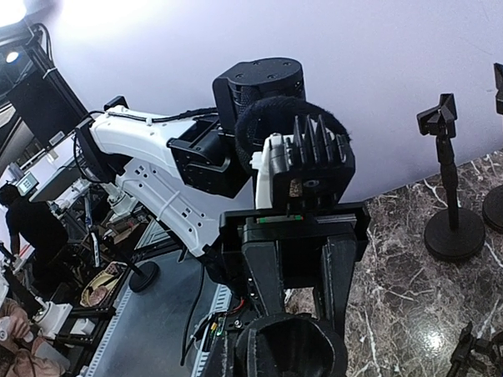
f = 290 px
- the stand at <455, 233> forward distance from tips along the gripper's pointing direction: 24.3cm
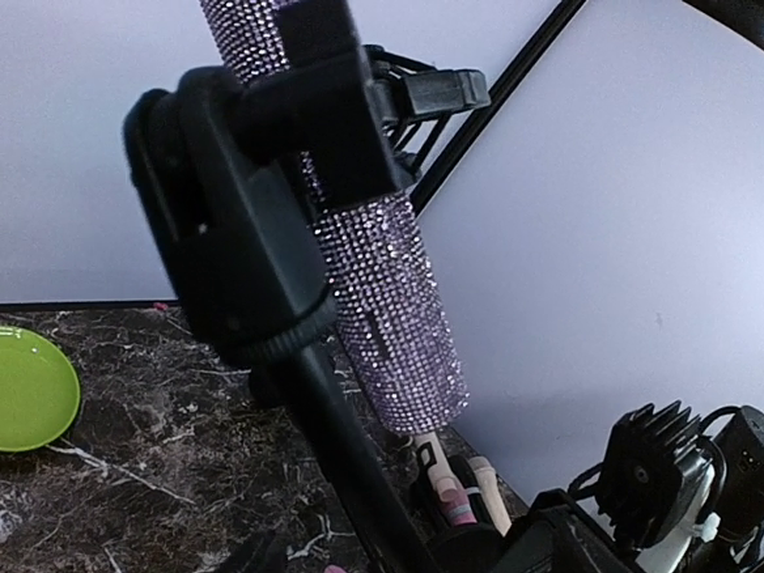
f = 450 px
- the purple glitter microphone forward distance from tips along the gripper's pointing direction: 6.2cm
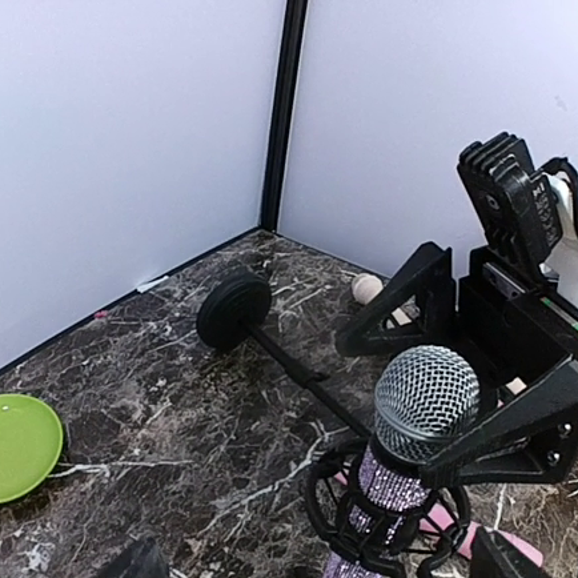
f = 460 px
- the microphone at <426, 392> forward distance from tips along the gripper's pointing direction: 9.9cm
